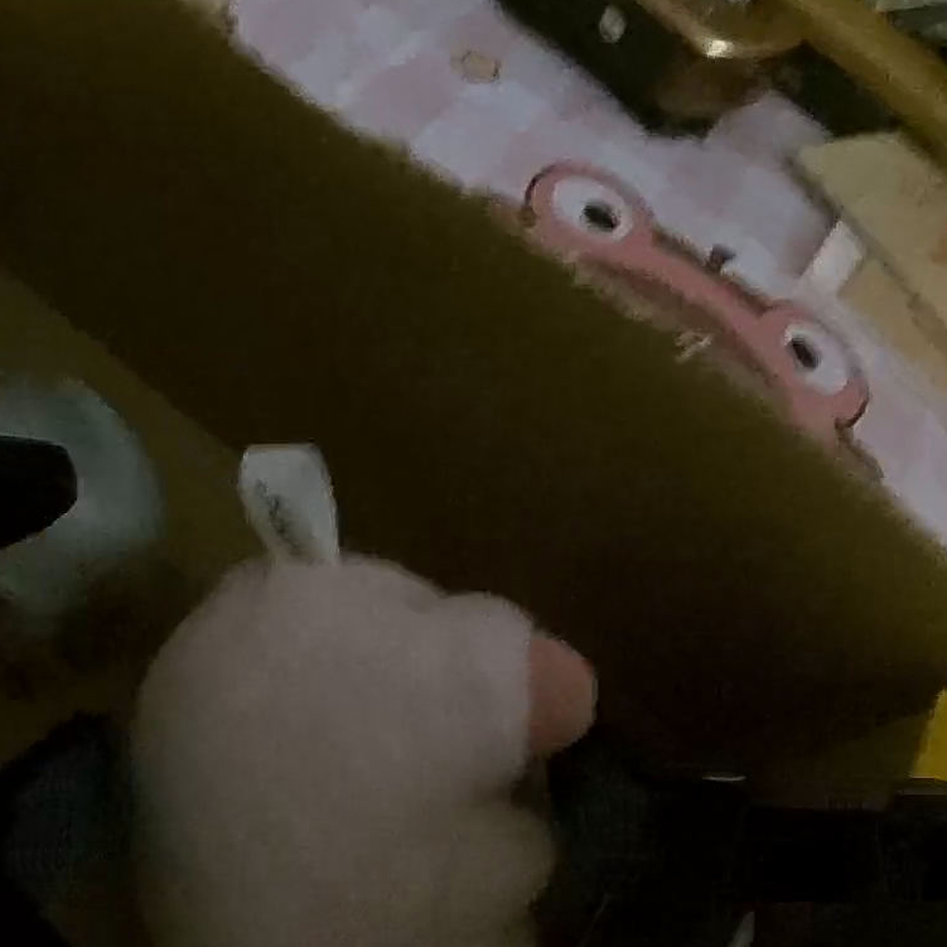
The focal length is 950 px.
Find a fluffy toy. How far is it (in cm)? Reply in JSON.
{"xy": [342, 766], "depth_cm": 11.1}
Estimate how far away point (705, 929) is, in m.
0.063
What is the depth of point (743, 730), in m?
0.169
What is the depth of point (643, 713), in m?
0.185
